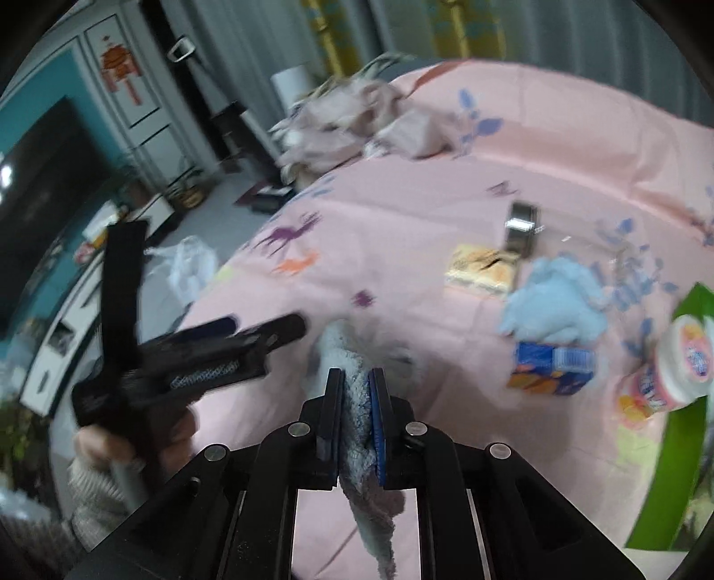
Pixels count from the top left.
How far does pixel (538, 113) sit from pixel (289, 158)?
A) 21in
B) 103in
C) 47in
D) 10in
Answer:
A)
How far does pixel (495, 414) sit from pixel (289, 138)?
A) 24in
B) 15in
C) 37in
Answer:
A)
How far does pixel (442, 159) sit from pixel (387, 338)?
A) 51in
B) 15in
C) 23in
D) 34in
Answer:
B)
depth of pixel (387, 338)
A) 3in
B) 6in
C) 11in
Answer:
C)
